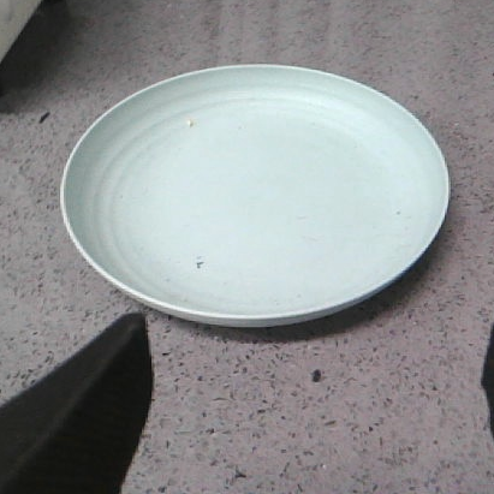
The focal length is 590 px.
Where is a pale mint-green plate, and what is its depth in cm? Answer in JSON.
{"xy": [240, 194], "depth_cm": 33.5}
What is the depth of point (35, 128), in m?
0.376
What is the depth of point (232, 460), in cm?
22.9
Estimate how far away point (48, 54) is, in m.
0.443
